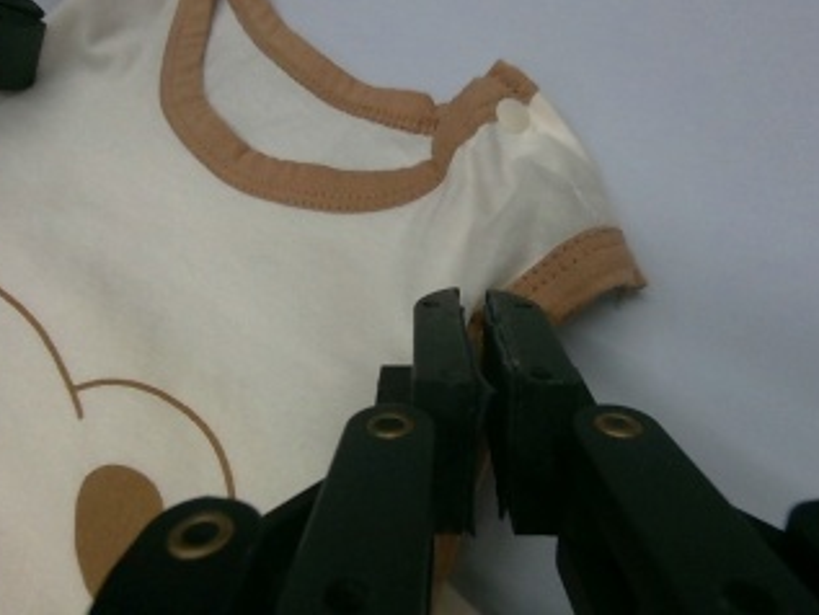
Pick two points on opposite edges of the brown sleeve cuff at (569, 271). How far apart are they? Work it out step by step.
Physical size ≈ 1.2 cm
Edge pixels: (558, 246), (587, 307)
Apparent size = √((587 - 558)² + (307 - 246)²) = 68 px
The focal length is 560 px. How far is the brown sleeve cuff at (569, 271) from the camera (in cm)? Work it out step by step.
Distance = focal length × physical size / apparent size = 560 × 1.2 / 68 = 9.9 cm
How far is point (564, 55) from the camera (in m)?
0.159
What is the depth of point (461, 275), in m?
0.106
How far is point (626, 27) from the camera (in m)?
0.161
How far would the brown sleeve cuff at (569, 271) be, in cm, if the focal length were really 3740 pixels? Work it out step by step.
Distance = focal length × physical size / apparent size = 3740 × 1.2 / 68 = 66.0 cm
